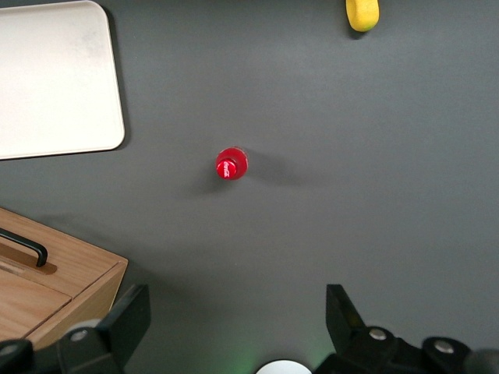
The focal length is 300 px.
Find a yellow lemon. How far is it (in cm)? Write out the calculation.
Location: (362, 12)
Opposite edges: (348, 15), (378, 15)
Span in pixels = 378 - 348 = 30 px
Real span: about 5.1 cm
Depth = focal length * real span / span in pixels = 300 * 5.1 / 30 = 51.0 cm
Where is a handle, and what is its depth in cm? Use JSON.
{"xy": [39, 248], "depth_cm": 50.0}
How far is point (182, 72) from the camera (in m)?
0.57
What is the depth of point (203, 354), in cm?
65.9
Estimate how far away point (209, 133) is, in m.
0.59
